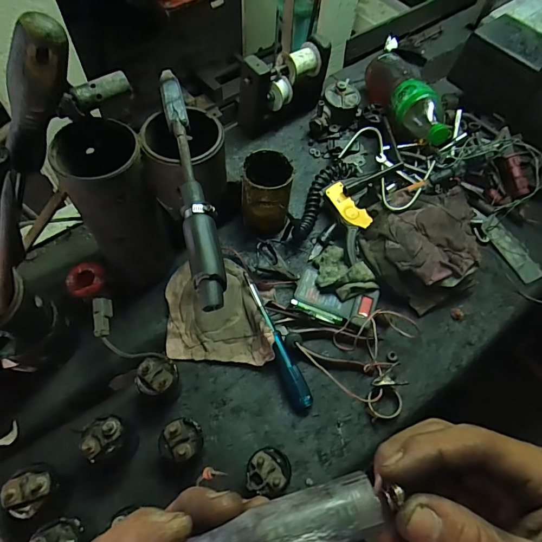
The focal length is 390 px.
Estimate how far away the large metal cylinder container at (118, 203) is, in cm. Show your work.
Edges: (77, 119), (155, 284)
True span: about 22.9 cm
Span in pixels = sqrt((155 - 77)^2 + (284 - 119)^2) = 183 px
Distance from the camera = focal length * true span / span in pixels = 390 * 22.9 / 183 = 48.8 cm
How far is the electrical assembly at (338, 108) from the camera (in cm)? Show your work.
Edges: (347, 78), (318, 138)
True span: about 12.5 cm
Span in pixels = sqrt((347 - 318)^2 + (138 - 78)^2) = 67 px
Distance from the camera = focal length * true span / span in pixels = 390 * 12.5 / 67 = 72.8 cm
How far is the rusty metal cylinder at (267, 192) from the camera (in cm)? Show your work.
Edges: (270, 150), (262, 234)
True span: about 13.0 cm
Span in pixels = sqrt((270 - 262)^2 + (234 - 150)^2) = 84 px
Distance from the camera = focal length * true span / span in pixels = 390 * 13.0 / 84 = 60.4 cm
